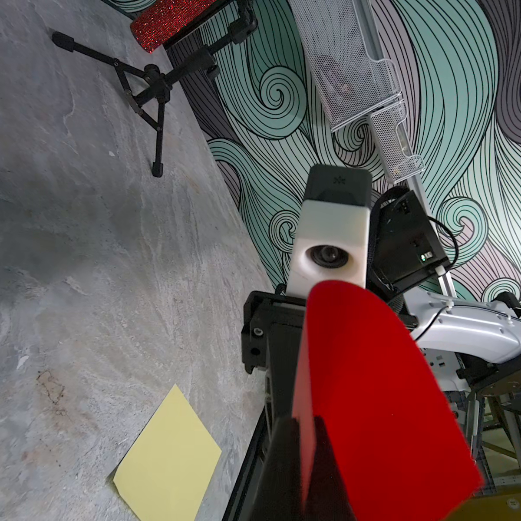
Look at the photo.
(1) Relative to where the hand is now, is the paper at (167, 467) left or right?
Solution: left
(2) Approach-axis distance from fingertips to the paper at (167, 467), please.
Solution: about 5.3 in
